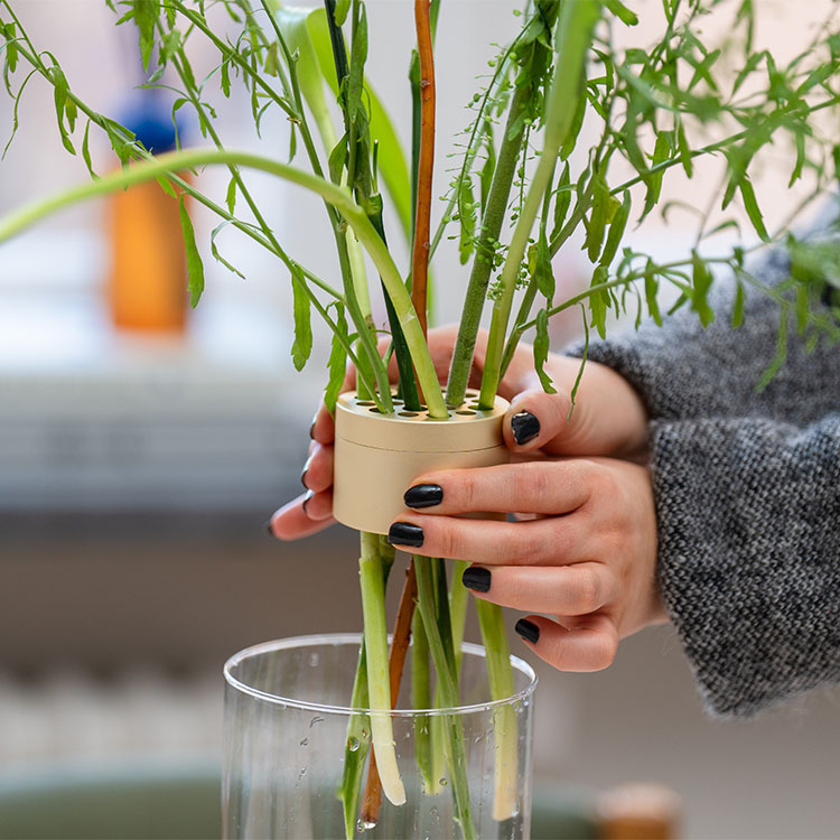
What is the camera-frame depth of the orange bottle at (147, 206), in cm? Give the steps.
Opposite edges: (147, 95), (147, 335)
Physical size parallel to the image plane ~ 23.7 cm
Size in the image = 335 - 95 = 240 px
Focal length ~ 2120 px
Depth = focal length * physical size / size in the image = 2120 * 23.7 / 240 = 209.3 cm
